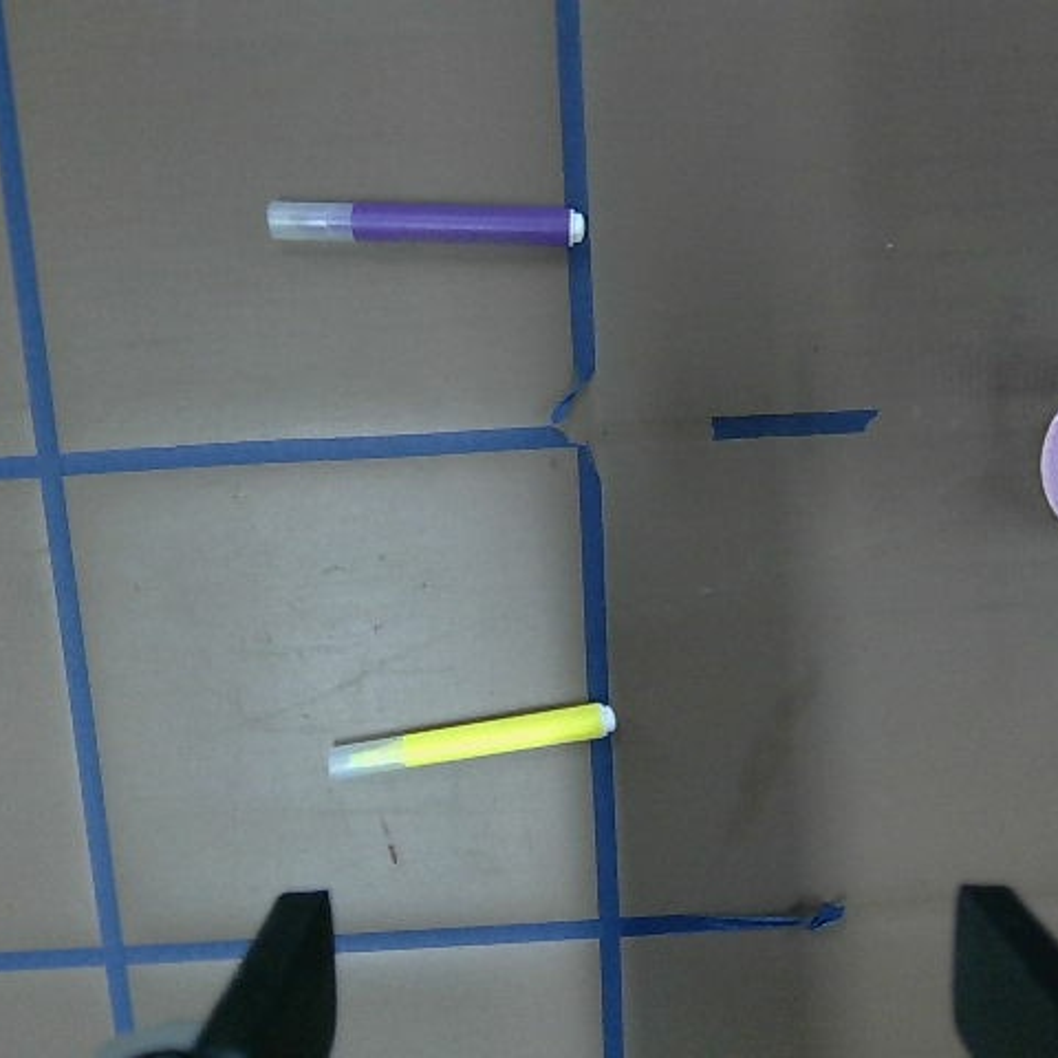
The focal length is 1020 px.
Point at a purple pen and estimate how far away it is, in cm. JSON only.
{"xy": [307, 221], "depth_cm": 43.2}
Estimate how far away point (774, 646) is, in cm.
47.2
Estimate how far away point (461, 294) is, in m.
0.444
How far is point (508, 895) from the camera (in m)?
0.488
